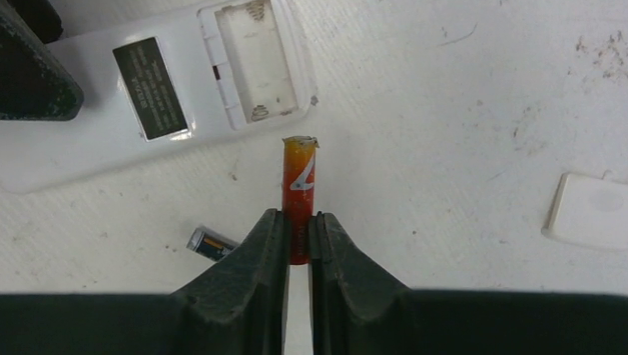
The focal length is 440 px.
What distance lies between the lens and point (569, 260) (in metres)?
0.228

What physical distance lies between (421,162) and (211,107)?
99mm

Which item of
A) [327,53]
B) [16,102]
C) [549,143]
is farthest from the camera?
[549,143]

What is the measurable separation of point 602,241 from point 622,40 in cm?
9.8

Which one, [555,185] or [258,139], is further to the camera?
[555,185]

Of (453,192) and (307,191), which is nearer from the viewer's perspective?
(307,191)

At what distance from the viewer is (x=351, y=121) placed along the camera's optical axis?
19.6 centimetres

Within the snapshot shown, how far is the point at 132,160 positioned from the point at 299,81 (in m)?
0.077

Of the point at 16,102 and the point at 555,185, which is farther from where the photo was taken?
the point at 555,185

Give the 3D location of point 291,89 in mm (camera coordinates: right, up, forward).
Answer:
(-10, 38, 188)

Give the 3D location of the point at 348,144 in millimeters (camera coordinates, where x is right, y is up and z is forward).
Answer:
(15, 15, 199)

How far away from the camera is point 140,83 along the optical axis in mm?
165

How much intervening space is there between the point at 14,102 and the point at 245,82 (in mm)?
83

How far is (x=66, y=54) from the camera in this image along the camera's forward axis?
16.0 centimetres

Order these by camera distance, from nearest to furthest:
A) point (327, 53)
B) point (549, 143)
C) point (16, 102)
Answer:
1. point (16, 102)
2. point (327, 53)
3. point (549, 143)

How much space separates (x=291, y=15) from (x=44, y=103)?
99mm

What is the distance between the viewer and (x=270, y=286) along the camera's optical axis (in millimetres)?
90

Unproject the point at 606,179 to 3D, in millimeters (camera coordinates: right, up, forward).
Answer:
(146, -1, 217)

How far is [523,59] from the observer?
0.195 meters

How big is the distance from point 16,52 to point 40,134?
0.056 meters

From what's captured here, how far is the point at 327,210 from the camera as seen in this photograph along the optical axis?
0.680ft

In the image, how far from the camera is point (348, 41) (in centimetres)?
18.5

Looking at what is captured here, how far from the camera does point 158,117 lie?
6.67 inches
